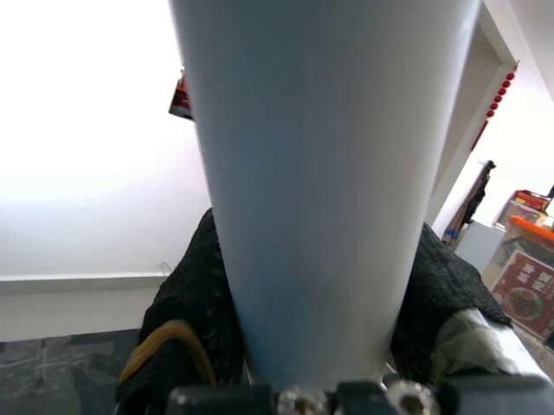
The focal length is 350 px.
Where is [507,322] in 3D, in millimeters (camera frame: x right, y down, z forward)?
(40, 21, 61)

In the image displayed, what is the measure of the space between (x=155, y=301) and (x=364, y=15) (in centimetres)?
5.7

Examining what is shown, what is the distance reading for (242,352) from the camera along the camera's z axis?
69 mm

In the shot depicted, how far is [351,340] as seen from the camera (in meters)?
0.061

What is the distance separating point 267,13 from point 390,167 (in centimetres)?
2.8

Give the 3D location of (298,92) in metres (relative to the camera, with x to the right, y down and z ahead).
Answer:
(0.003, -0.015, 0.047)

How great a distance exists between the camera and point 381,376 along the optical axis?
73 millimetres

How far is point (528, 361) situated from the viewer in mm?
63

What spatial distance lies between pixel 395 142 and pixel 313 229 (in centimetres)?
1.8

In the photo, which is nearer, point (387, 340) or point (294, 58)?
point (294, 58)

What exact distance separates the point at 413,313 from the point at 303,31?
0.052 m

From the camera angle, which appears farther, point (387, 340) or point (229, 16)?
point (387, 340)

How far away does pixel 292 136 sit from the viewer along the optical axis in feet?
0.163

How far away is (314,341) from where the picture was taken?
0.199ft

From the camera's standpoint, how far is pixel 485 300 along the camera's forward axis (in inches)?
2.40

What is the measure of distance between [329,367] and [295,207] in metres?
0.032

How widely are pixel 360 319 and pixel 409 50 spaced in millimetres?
42

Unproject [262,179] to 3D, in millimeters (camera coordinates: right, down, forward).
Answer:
(-3, -4, 54)

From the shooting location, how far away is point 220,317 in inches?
2.45

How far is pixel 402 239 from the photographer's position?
0.058 metres
